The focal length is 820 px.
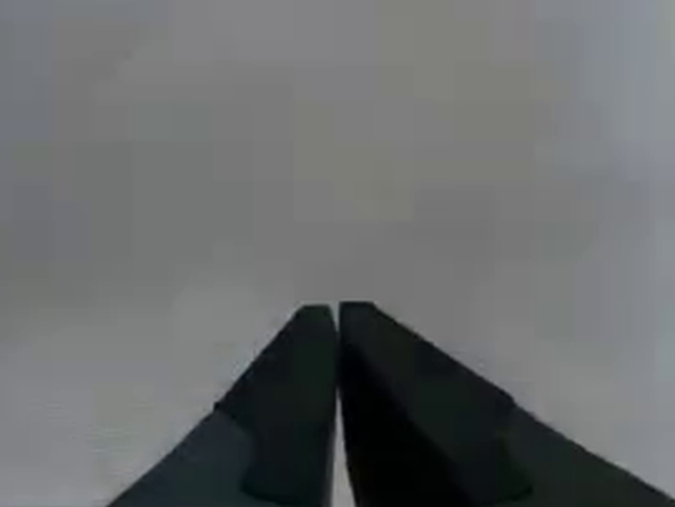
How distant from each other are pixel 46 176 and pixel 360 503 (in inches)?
2.79

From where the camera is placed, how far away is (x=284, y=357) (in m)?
0.085

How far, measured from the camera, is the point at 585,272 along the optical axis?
5.26 inches

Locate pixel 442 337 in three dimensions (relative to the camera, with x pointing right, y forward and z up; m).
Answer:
(0.017, 0.135, -0.013)

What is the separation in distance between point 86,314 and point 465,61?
72 millimetres

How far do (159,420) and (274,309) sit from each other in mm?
28

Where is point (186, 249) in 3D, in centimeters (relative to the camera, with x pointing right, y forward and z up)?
(-2.4, 12.9, 0.1)

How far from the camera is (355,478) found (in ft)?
0.307

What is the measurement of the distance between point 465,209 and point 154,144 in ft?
0.164

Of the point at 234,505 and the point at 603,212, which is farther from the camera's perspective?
the point at 603,212

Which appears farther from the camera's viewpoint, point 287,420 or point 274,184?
point 274,184

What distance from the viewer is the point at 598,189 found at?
13.0 cm

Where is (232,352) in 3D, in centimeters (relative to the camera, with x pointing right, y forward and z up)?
(-1.8, 13.4, -1.6)

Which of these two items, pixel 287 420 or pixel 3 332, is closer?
pixel 287 420

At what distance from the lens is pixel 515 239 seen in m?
0.132

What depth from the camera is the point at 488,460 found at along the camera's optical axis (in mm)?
66

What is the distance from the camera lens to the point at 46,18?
4.69 inches

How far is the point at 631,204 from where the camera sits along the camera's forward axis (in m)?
0.131

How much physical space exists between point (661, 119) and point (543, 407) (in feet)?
0.163

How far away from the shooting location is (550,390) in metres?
0.138

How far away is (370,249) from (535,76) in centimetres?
3.7
